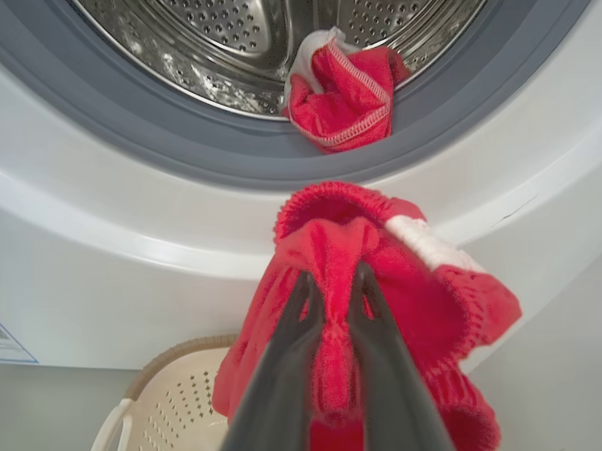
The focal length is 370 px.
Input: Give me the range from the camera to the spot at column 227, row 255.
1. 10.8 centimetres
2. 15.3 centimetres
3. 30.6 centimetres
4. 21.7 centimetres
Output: 3. 30.6 centimetres
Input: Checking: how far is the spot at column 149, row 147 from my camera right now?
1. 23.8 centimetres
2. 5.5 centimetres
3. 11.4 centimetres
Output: 1. 23.8 centimetres
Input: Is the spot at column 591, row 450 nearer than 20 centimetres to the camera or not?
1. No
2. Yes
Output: 1. No
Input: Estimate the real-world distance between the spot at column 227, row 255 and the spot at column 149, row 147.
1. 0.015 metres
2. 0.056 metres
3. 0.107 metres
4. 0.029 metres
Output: 3. 0.107 metres
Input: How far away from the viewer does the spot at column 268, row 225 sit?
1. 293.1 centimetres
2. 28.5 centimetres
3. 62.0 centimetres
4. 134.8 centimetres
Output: 2. 28.5 centimetres
